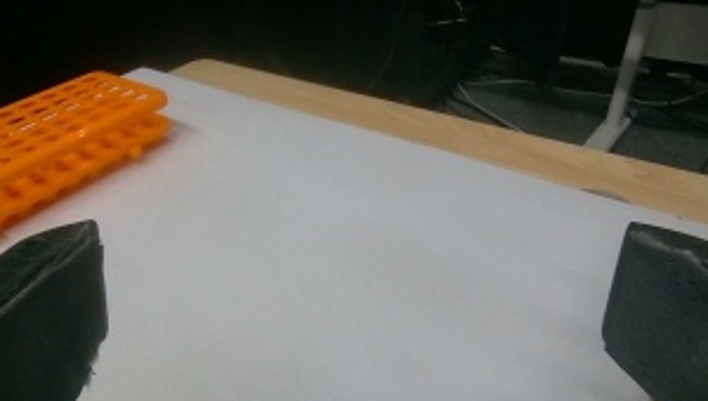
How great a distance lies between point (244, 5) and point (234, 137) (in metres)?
1.305

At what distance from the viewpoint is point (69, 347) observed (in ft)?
0.225

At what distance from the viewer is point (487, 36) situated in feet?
6.900

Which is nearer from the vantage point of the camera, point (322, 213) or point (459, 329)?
point (459, 329)

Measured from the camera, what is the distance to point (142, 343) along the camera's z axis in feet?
0.930

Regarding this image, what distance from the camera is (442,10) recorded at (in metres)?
1.840

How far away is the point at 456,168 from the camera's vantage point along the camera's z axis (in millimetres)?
418

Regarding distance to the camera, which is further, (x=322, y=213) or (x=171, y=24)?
(x=171, y=24)

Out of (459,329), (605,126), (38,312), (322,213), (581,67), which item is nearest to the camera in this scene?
(38,312)

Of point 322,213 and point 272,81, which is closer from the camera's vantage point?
point 322,213

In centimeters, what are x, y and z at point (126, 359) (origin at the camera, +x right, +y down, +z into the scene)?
(-12.8, 8.9, 27.4)

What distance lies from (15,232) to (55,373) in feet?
1.235

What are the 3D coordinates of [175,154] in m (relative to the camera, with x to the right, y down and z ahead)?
(-0.164, -0.042, 0.459)

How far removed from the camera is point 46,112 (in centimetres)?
43.8

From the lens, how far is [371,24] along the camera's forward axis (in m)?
1.565

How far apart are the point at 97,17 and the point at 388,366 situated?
3.877 ft

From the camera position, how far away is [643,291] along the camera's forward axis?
84 millimetres

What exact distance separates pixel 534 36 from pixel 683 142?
544mm

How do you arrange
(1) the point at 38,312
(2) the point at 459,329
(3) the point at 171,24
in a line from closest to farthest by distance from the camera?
(1) the point at 38,312
(2) the point at 459,329
(3) the point at 171,24

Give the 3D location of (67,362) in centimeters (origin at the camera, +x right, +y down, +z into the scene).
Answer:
(-4.0, 2.3, 6.8)

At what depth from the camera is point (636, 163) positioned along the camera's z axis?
1.477 ft

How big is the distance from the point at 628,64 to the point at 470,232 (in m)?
1.435

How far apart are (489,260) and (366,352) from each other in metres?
0.105
